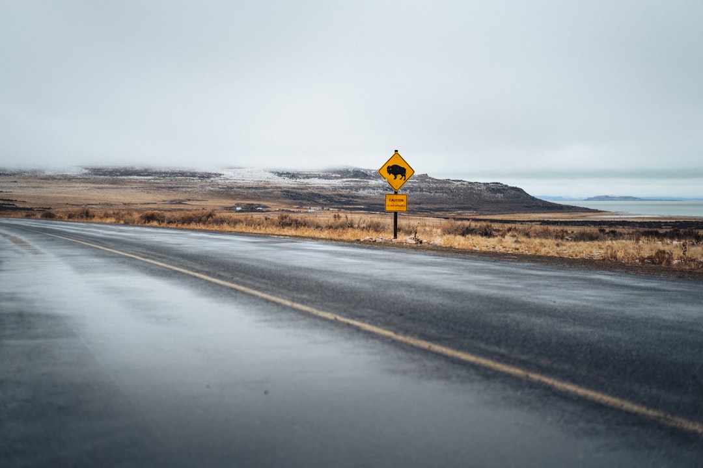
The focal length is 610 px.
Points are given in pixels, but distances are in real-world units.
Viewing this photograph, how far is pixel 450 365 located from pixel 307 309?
3.00 m

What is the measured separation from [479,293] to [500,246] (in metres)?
14.4

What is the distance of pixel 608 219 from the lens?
224ft

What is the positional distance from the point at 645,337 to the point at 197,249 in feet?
45.4

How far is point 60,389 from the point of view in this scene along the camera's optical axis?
454cm

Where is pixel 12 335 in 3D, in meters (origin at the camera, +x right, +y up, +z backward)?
(-3.56, -1.06, -6.43)

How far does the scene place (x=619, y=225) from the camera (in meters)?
50.8

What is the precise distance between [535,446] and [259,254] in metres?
13.3

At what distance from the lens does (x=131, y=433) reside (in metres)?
3.67

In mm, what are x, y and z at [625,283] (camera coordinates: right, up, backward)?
(5020, -913, -11242)

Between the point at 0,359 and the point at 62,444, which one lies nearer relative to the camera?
the point at 62,444

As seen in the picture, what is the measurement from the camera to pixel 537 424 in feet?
12.5

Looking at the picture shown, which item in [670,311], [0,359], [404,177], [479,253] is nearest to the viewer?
[0,359]

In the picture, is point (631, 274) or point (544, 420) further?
point (631, 274)

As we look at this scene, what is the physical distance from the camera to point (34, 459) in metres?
3.32

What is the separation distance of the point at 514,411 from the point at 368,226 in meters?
31.7

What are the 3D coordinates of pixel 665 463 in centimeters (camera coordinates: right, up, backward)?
(168, -123, -328)

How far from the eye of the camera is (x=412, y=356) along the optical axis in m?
5.43

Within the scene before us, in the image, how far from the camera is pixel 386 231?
107 ft

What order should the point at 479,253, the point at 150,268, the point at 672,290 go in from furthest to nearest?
the point at 479,253, the point at 150,268, the point at 672,290

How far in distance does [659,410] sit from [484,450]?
1.49 meters

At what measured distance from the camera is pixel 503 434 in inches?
143

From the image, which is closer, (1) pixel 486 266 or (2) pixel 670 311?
(2) pixel 670 311
